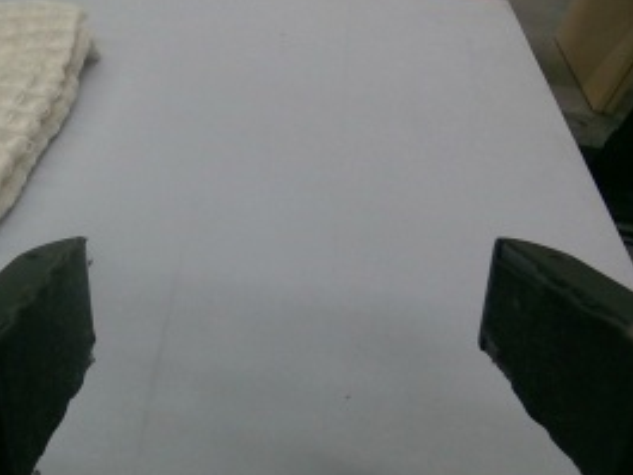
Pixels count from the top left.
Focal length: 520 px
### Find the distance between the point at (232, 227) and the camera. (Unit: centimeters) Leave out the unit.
18.1

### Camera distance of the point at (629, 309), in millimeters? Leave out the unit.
75

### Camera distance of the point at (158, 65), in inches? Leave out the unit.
10.0

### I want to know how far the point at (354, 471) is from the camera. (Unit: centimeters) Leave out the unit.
12.9

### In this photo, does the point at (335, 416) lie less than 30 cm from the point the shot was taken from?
Yes.

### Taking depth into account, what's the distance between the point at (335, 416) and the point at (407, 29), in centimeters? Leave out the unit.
25.2

